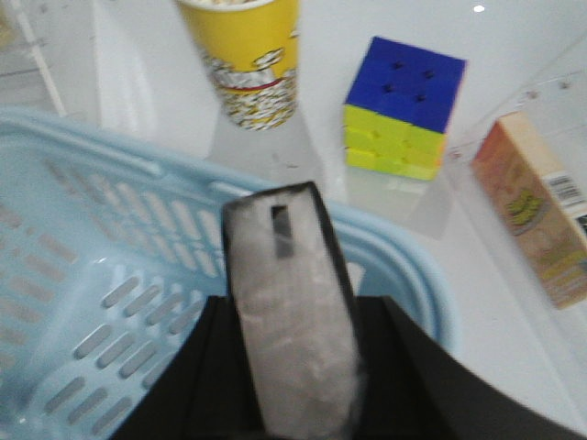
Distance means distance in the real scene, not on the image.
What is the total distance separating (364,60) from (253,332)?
36.1 cm

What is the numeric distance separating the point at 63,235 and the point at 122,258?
0.06m

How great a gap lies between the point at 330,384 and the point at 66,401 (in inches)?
14.37

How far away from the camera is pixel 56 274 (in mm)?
383

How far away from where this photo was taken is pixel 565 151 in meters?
0.37

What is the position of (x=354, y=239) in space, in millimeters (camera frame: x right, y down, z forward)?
(34, 16, 238)

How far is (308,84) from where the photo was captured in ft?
1.69

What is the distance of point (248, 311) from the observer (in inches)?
3.73

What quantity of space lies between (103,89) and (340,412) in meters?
0.52

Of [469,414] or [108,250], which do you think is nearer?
[469,414]

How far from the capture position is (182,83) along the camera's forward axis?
0.52 m

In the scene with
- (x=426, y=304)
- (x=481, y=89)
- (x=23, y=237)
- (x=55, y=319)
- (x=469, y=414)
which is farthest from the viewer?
(x=481, y=89)

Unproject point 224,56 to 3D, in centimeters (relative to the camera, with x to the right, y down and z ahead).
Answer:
(-5.5, -12.8, 37.8)

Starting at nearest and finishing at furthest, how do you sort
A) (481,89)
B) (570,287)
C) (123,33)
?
(570,287)
(481,89)
(123,33)

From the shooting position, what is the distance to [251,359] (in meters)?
0.09

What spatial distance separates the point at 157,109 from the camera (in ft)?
1.67

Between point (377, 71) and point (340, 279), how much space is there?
1.117 feet

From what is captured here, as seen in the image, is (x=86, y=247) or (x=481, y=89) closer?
(x=86, y=247)

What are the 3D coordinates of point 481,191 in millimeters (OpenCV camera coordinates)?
(186, -18, 444)

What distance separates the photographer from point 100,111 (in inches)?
19.97

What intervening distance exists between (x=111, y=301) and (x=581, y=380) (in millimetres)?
403

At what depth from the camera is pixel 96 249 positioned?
411mm

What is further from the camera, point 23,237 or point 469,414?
point 23,237
